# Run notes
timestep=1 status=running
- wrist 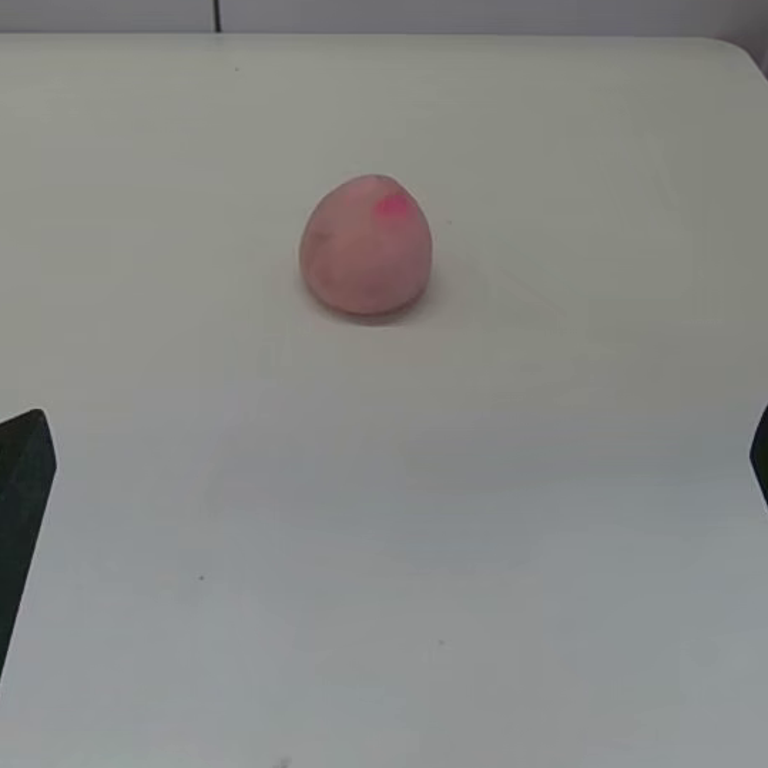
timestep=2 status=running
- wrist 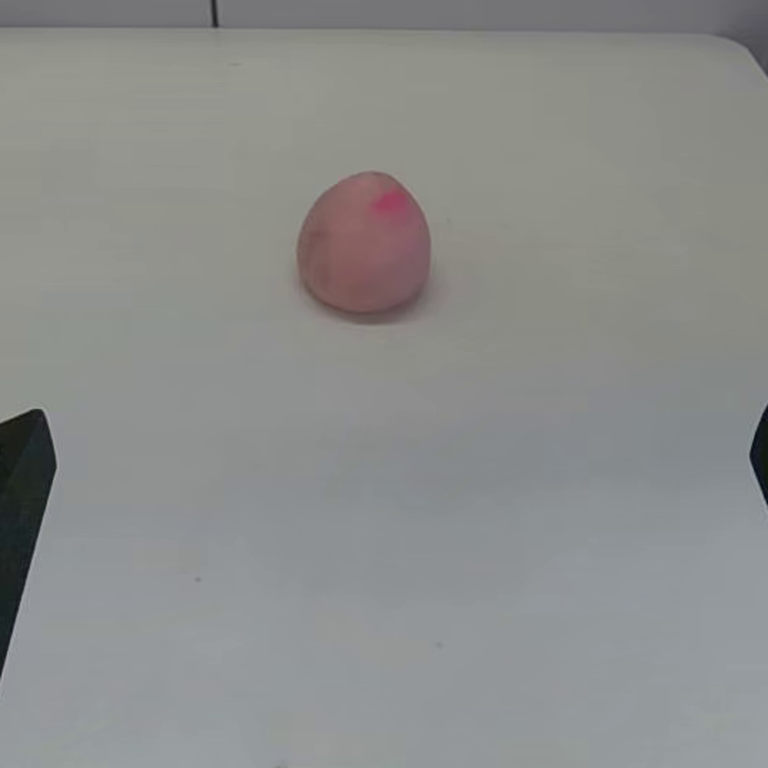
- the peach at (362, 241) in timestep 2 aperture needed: 5.9 cm
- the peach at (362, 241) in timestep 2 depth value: 38.9 cm
